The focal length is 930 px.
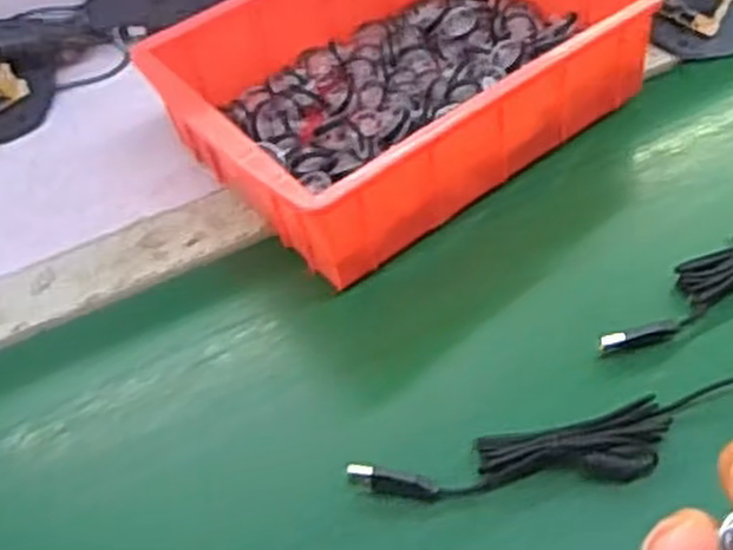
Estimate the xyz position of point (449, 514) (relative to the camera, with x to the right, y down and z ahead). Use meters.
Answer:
(0.043, 0.124, 0.475)

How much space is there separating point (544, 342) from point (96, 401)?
0.257m

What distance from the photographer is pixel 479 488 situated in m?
0.476

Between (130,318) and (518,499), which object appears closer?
(518,499)

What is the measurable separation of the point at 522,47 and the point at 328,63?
138mm

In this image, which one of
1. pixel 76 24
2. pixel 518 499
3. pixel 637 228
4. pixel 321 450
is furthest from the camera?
pixel 76 24

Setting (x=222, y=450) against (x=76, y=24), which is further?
(x=76, y=24)

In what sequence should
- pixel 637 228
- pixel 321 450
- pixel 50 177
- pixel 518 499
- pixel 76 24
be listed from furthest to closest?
pixel 76 24
pixel 50 177
pixel 637 228
pixel 321 450
pixel 518 499

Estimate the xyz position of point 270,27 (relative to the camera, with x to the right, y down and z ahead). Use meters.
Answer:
(-0.064, -0.172, 0.670)

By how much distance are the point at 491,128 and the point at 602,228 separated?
0.319ft

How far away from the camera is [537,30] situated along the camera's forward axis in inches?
26.24

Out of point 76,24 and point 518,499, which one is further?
point 76,24

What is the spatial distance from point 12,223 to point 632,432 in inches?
16.72

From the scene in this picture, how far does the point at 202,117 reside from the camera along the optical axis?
56.1 centimetres

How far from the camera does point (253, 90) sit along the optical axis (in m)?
0.664

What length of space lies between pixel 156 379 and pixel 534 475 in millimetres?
224

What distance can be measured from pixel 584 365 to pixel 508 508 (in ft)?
0.337

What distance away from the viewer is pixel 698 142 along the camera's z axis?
0.607 m

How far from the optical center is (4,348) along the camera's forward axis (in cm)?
58.8

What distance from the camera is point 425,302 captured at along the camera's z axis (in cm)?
57.8

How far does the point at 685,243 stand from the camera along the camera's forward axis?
1.841ft

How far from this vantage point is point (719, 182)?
58.7 centimetres

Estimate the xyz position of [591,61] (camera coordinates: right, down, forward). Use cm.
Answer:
(14.6, -13.9, 59.3)
